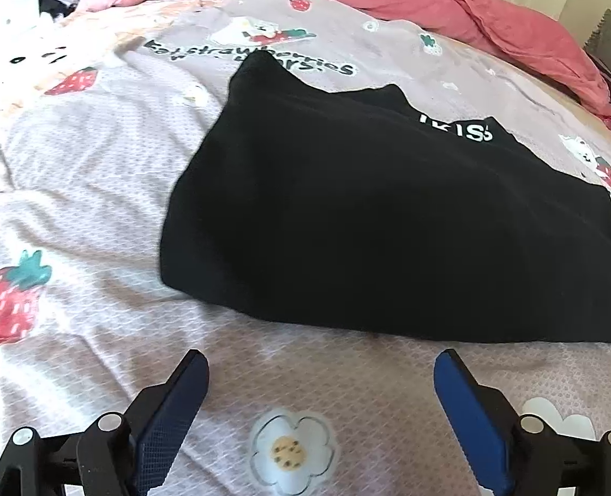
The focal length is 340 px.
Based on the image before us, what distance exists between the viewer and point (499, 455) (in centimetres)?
5.8

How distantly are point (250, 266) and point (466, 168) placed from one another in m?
0.19

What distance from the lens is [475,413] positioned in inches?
2.96

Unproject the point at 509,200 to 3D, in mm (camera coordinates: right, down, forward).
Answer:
(158, -39, 226)

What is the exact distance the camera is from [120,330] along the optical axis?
0.399 feet

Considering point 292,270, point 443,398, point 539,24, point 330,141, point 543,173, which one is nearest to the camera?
point 443,398

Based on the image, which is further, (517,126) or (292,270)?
(517,126)

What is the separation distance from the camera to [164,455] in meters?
0.07

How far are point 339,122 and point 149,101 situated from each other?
0.542 ft

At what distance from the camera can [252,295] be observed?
0.450 feet

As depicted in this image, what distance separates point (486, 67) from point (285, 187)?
63.3 cm

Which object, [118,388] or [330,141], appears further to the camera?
[330,141]

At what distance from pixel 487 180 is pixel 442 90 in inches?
8.76

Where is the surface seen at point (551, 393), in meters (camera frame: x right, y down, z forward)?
(0.139, 0.081, 0.140)

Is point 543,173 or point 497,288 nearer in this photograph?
point 497,288

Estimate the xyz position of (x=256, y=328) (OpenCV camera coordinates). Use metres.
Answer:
(-0.021, 0.034, 0.140)

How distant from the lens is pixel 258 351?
5.25 inches

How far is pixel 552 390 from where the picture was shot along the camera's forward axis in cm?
14.1

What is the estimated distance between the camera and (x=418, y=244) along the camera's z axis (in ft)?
0.58

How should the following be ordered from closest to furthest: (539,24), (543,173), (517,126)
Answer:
1. (543,173)
2. (517,126)
3. (539,24)

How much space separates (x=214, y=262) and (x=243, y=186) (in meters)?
0.05

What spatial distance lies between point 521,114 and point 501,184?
330 mm

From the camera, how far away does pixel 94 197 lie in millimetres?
177
